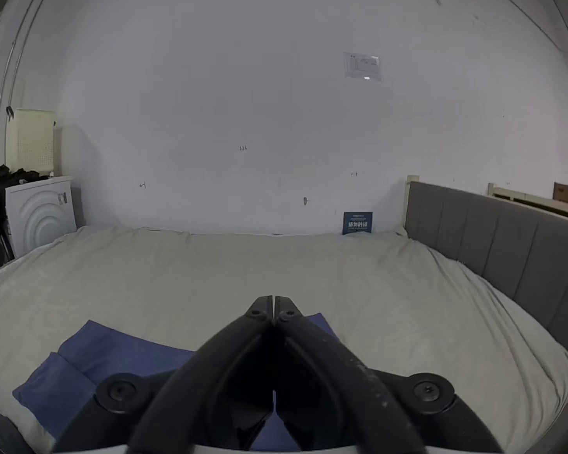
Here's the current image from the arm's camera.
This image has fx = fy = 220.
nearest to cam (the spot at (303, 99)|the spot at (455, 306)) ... The spot at (455, 306)
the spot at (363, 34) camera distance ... 90.9cm
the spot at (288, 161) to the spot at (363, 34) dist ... 92.6cm
